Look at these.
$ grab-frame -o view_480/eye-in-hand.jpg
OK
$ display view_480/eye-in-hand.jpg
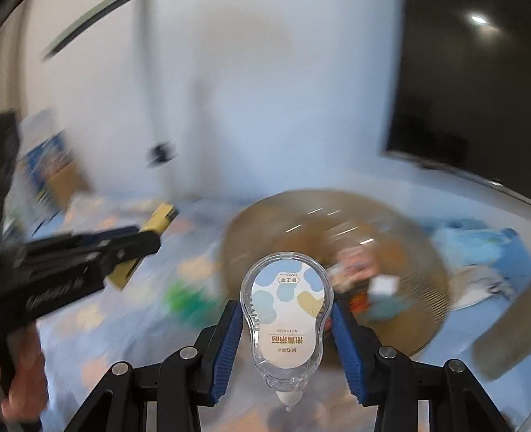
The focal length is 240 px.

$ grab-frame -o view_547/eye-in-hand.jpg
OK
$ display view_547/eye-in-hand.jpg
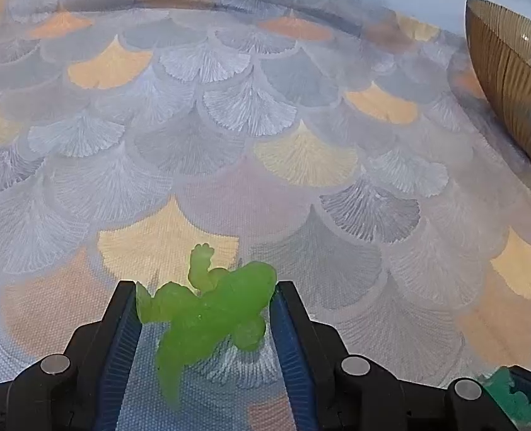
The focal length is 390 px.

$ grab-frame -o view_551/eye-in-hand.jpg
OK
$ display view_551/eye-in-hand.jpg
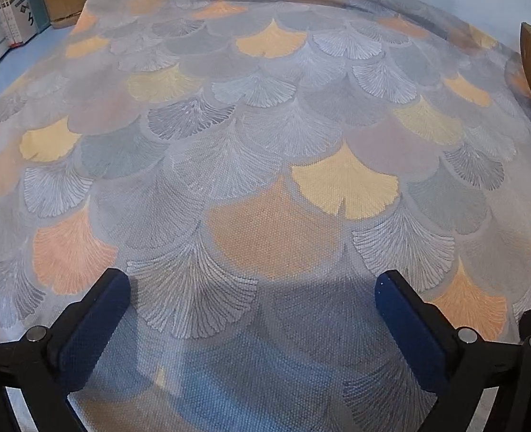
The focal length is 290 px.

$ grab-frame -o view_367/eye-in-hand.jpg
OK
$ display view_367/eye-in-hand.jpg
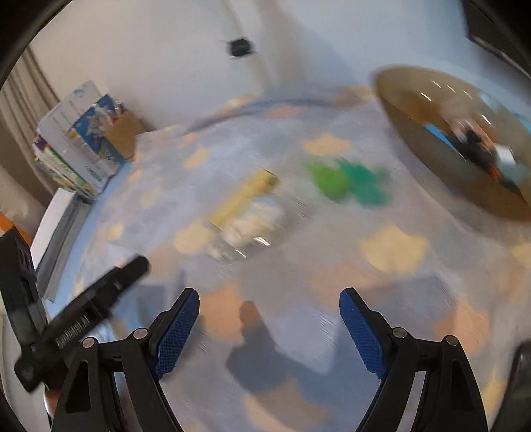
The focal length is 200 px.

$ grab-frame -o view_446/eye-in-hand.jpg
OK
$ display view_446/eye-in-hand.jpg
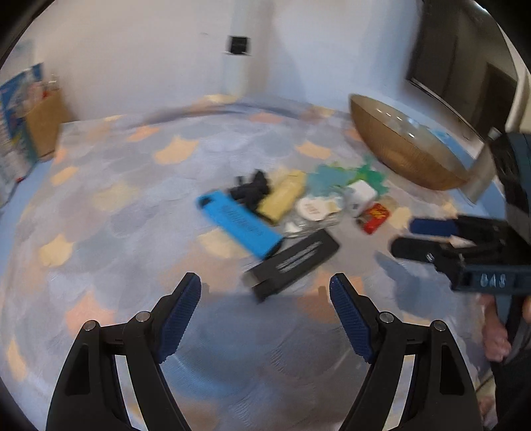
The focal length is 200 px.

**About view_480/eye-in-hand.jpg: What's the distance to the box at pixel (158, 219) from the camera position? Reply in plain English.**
It's 0.174 m away.

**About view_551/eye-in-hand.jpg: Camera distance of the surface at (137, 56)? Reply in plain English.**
I'd say 0.201 m.

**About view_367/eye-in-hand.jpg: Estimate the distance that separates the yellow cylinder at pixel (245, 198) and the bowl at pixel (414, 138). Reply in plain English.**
It comes to 0.162 m.

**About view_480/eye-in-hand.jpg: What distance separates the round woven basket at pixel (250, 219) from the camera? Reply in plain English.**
I'd say 0.312 m.

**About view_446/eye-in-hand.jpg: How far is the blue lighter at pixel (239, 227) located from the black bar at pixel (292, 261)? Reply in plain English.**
approx 0.048 m

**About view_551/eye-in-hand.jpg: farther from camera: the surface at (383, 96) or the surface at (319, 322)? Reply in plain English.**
The surface at (383, 96) lies farther out.

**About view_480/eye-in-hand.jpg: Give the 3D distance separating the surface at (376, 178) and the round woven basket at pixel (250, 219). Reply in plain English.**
I'd say 0.233 m.

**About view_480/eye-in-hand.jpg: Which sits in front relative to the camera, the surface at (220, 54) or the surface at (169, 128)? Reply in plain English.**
It looks like the surface at (220, 54) is nearer.

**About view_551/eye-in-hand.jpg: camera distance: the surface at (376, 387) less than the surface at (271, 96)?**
Yes

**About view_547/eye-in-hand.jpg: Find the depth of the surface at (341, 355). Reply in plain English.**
Estimated at 0.087 m.

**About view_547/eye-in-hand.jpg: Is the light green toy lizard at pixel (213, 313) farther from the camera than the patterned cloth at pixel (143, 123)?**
No

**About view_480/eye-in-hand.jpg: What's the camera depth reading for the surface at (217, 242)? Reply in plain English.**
Approximately 0.369 m.

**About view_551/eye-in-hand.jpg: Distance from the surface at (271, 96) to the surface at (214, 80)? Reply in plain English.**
Roughly 0.042 m.

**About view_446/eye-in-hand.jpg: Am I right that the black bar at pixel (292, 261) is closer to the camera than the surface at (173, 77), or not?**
Yes

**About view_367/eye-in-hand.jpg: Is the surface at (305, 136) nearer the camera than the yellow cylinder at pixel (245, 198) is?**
No

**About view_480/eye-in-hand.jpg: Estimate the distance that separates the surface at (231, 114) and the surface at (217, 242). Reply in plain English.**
Best guess: 0.216 m.

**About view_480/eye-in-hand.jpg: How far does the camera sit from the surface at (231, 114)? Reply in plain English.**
0.382 m, roughly.

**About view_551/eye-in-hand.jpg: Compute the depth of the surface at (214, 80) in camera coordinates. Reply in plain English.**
Close to 0.181 m.

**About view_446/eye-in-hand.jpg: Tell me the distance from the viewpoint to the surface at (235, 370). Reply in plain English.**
0.101 m from the camera.

